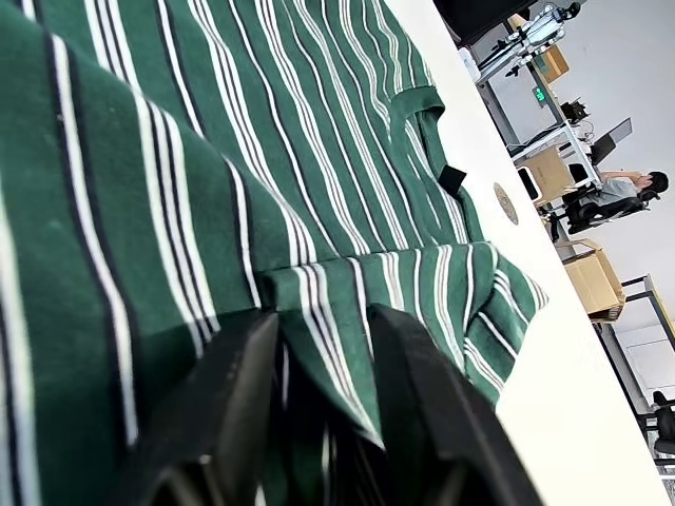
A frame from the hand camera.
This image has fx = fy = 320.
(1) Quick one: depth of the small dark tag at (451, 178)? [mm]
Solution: 285 mm.
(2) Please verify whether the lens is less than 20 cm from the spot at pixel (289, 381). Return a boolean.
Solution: True
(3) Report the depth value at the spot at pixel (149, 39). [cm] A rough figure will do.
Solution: 12 cm, roughly.
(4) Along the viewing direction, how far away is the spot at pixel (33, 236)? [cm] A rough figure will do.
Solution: Maybe 7 cm.
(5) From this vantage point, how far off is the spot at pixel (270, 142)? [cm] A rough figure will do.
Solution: The depth is 15 cm.
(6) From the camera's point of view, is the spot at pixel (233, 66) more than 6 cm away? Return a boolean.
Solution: True
